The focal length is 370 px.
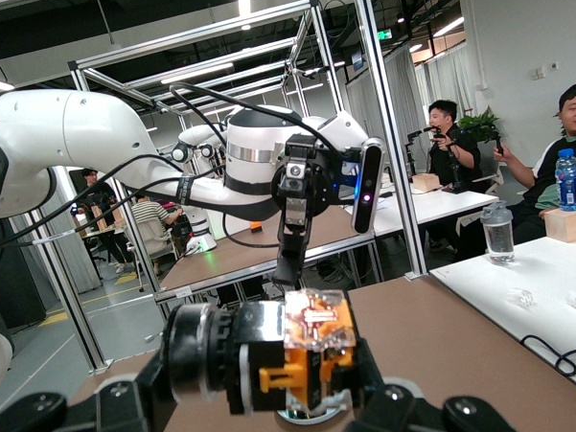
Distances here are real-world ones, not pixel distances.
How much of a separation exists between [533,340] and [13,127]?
1.04m

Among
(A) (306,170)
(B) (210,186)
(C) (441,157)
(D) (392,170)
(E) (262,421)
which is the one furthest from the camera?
(C) (441,157)

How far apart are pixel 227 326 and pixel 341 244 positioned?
1861mm

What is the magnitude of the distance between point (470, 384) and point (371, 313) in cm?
40.3

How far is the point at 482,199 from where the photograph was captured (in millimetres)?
2032

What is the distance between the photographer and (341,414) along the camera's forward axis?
76.1 cm

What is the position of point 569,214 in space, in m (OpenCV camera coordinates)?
(0.963, -0.006, 1.238)

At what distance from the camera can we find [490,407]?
0.10 m

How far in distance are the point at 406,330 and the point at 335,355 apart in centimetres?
95.8

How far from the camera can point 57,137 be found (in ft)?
1.54

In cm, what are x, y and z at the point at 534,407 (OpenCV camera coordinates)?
(44.5, 34.6, 65.2)

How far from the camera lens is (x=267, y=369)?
0.12 meters

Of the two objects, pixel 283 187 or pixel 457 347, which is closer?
pixel 283 187

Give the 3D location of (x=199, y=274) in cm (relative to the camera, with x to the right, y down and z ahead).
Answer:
(-48.1, 32.1, 203.5)

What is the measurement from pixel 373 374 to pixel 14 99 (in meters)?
0.55

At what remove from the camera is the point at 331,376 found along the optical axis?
12.5 cm

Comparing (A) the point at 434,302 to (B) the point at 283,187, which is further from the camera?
(A) the point at 434,302

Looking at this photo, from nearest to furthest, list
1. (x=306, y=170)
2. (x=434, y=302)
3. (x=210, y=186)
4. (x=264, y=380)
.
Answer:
(x=264, y=380)
(x=306, y=170)
(x=210, y=186)
(x=434, y=302)

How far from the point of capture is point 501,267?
1.18 m

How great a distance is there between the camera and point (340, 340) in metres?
0.12

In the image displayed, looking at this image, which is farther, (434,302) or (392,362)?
(434,302)

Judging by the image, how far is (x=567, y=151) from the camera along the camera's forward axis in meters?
1.22

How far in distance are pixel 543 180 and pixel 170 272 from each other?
2.19 metres
